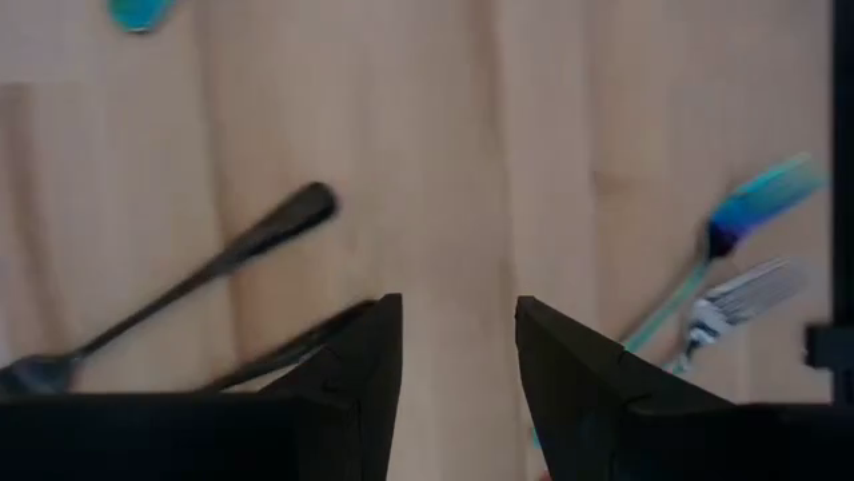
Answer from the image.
What is the depth value of the dark fork near x=200, y=273? (Unit: mm) Format: JSON Answer: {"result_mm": 196}
How much more must the gripper move forward for its fingers to be level with the blue-handled fork near x=747, y=219? (Unit: mm) Format: JSON Answer: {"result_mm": 142}
How big is the sideways gap from the hand to the dark fork near x=200, y=273, and which way? (Unit: mm) Format: JSON Use signs: + is right. Answer: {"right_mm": -115}
